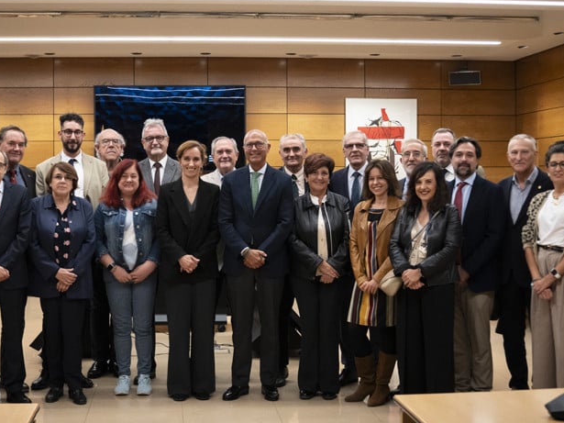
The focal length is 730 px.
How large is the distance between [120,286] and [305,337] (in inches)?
54.2

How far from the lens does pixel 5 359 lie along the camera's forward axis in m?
4.88

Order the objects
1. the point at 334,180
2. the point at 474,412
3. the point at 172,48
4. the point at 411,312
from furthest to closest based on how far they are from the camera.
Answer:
the point at 172,48 → the point at 334,180 → the point at 411,312 → the point at 474,412

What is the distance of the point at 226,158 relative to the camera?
19.2ft

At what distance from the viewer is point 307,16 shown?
9.04 m

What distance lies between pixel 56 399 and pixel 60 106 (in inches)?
283

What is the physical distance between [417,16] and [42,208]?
19.3ft

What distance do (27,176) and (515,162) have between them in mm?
3694

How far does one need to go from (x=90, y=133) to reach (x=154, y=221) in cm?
666

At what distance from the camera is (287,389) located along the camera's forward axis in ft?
18.0

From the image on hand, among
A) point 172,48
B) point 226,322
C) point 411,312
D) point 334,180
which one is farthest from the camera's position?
point 172,48

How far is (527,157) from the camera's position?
5113 mm

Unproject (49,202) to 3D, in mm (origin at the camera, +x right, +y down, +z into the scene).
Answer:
(-1627, -64, 5023)

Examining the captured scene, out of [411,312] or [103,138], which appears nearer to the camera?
[411,312]

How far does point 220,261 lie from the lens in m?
5.84

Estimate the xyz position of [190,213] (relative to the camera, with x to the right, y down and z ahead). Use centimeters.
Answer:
(-65, 1, 511)

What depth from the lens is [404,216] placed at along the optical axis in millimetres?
4835

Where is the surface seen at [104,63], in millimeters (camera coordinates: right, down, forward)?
(-2796, -2321, 11360)

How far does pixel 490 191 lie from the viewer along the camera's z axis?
200 inches

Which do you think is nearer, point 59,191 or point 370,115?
point 59,191

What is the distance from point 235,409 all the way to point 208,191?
152cm

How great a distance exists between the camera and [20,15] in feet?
28.4
